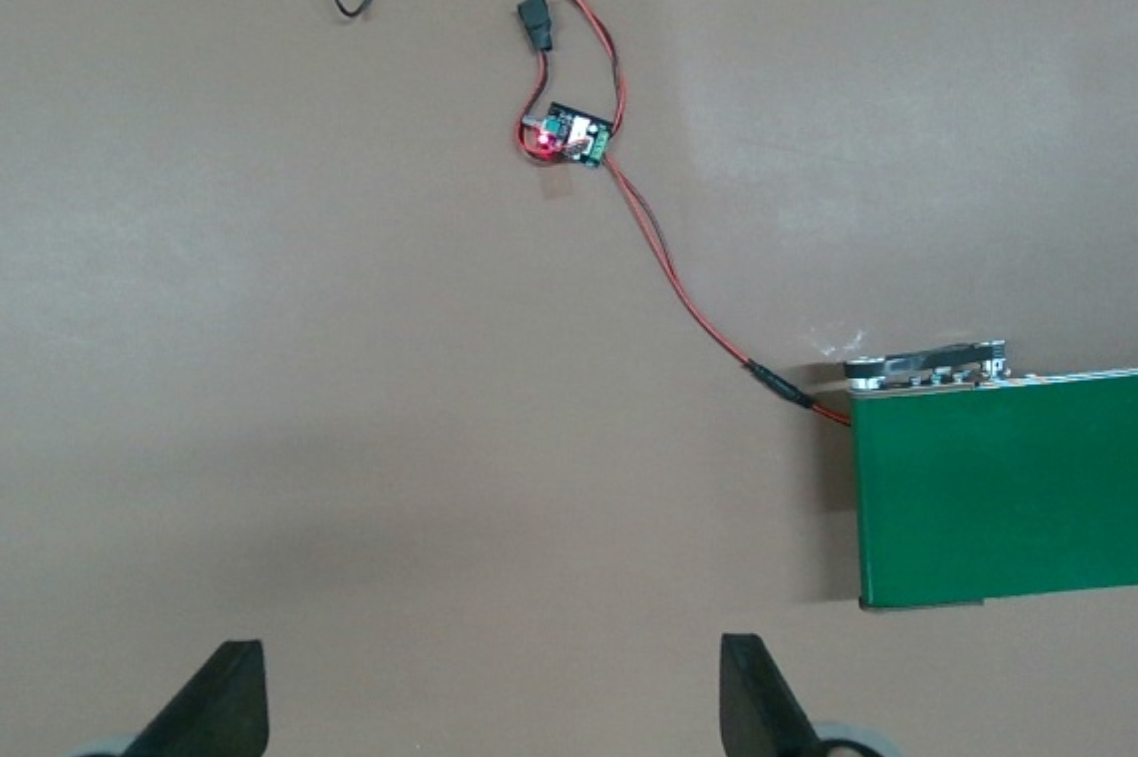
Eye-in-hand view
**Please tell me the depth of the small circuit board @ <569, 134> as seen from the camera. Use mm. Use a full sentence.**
As far as I can tell, the small circuit board @ <569, 134> is 567 millimetres from the camera.

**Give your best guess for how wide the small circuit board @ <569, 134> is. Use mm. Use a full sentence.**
Side to side, the width of the small circuit board @ <569, 134> is about 35 millimetres.

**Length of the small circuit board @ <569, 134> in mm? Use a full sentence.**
The overall length of the small circuit board @ <569, 134> works out to 51 millimetres.

